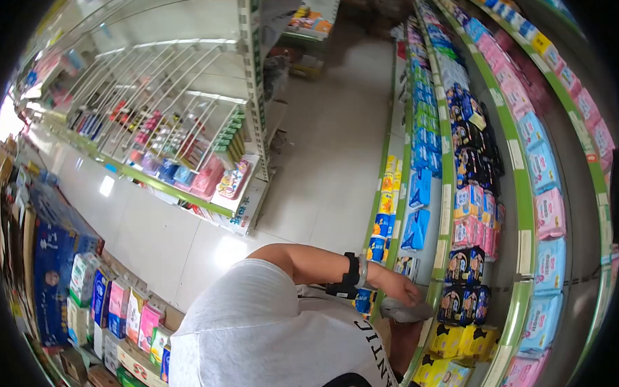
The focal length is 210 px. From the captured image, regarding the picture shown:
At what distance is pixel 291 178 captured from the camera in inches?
59.50

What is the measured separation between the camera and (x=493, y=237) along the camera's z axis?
526mm

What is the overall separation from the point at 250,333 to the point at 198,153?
0.817 meters

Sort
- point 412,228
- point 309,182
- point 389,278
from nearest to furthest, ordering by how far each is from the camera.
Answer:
point 389,278, point 412,228, point 309,182

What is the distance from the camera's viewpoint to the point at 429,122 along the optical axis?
112.2 cm

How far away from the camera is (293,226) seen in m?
1.410

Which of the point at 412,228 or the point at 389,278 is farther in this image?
the point at 412,228

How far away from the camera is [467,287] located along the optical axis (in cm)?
44.2

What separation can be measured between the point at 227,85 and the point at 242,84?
0.060m

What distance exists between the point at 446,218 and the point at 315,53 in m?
1.819

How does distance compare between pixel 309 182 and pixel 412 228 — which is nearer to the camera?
pixel 412 228

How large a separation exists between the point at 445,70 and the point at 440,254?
100.1cm

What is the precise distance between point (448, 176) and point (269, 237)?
3.665 ft

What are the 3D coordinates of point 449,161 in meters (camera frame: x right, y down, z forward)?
(0.577, -0.134, 0.716)

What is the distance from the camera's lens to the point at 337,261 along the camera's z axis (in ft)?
1.269

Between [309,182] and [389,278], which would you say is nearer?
[389,278]

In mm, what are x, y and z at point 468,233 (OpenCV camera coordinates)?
(511, 126, 520)

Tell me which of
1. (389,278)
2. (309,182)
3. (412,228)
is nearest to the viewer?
(389,278)

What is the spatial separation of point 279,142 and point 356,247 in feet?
2.926

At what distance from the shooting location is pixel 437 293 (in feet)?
1.818

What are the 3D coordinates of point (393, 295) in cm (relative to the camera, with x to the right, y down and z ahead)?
(18.4, 22.4, 39.4)

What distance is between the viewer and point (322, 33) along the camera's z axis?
1.378m

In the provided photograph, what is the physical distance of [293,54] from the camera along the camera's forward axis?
1.598 meters
